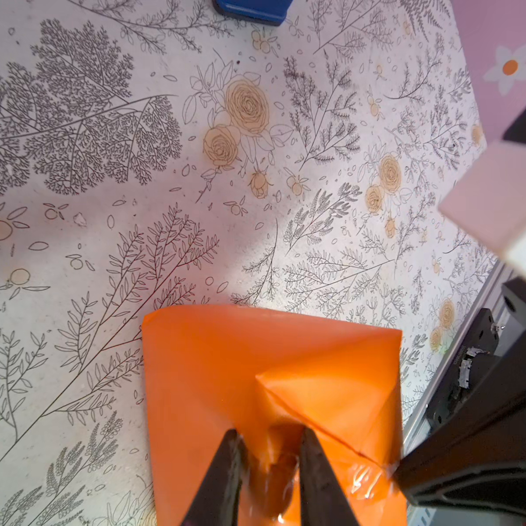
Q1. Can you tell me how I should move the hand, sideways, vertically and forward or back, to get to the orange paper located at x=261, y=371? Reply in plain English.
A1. To touch the orange paper located at x=261, y=371, the robot must shift its gripper 2 mm to the left, 21 mm up and 9 mm forward.

